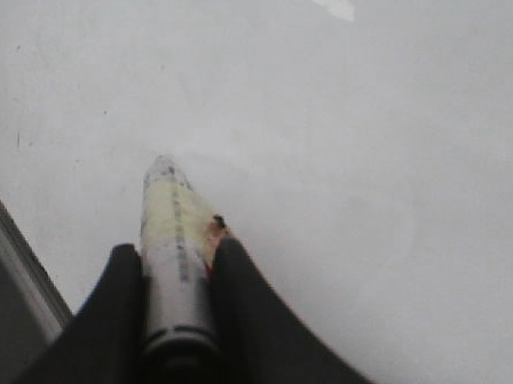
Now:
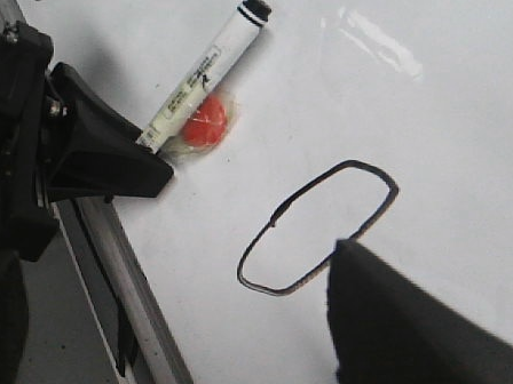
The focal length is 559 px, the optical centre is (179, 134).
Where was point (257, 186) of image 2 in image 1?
[139, 134]
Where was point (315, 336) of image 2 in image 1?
hidden
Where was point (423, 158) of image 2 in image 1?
[304, 50]
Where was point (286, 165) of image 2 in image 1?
[165, 100]
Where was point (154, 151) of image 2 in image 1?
moved
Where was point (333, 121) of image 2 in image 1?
[203, 35]
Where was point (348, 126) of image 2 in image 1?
[220, 36]
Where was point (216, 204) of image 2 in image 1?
[102, 166]
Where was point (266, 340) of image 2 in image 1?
hidden
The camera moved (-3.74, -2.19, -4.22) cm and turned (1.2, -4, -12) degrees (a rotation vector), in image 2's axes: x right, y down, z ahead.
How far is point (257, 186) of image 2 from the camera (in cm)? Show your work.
In image 1: (139, 134)
Lens distortion: small
Without the rotation = (139, 134) rotated by (-1.2, 4, 12) degrees = (177, 141)
Parallax in x = 177 - 257 = -80 px
Pixels from centre = 177 - 179 = -2 px
Depth = (focal length * move right - pixels from centre * move ahead) / parallax = (559 * (-3.74) - (-2) * (-4.22)) / (-80) = (-2090.66 - 8.44) / (-80) = -2099.1 / (-80) = 26.2 cm
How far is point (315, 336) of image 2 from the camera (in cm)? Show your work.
In image 1: hidden, so can't triangulate
Depth ~ 23.3 cm
